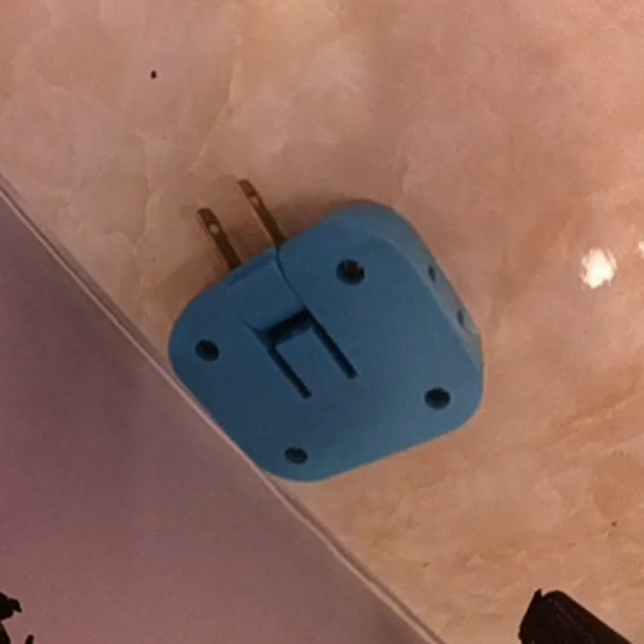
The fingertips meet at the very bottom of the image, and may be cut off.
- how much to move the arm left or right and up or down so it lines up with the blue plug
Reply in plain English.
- To aim the arm at the blue plug, jog it 1.6 cm right and 2.3 cm up.
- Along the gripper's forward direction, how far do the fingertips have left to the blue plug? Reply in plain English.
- For the fingertips to be even with the blue plug, the arm must advance 5.9 cm.
